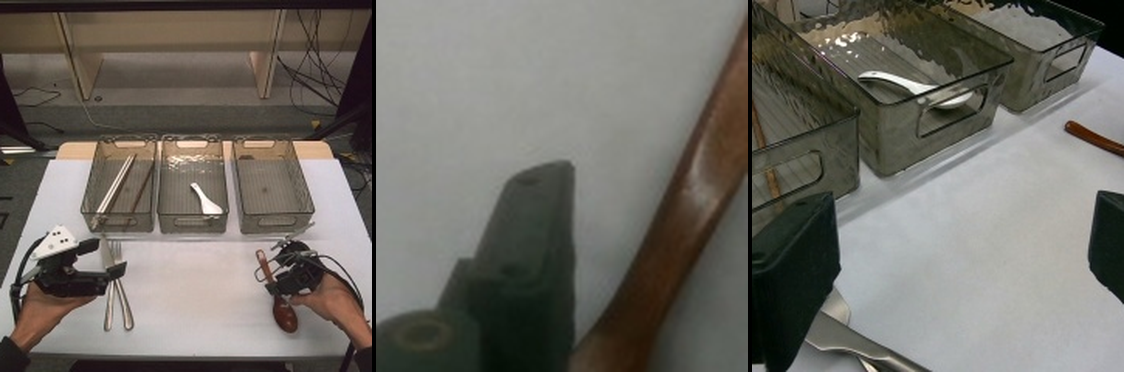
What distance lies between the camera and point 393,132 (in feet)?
0.43

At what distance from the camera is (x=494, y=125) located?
0.13m

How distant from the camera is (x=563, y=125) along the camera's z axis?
12.4 cm

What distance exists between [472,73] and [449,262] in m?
0.03

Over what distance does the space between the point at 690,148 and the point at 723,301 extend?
27mm

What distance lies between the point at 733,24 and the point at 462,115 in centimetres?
5.0

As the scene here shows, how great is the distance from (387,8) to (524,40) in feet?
0.09

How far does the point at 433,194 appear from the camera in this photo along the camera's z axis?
128mm

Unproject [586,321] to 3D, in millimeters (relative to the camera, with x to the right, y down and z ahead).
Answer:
(4, 23, 122)

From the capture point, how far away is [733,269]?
118 millimetres

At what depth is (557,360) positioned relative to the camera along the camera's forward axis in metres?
0.08

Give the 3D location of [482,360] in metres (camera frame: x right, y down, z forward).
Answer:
(-0.007, 0.017, 0.069)

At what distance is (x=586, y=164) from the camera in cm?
12.3

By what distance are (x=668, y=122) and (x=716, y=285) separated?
29 millimetres

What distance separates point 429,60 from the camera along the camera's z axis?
12.9 cm

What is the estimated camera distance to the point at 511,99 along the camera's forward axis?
0.413 feet

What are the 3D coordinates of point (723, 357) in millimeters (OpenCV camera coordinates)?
(27, 29, 118)
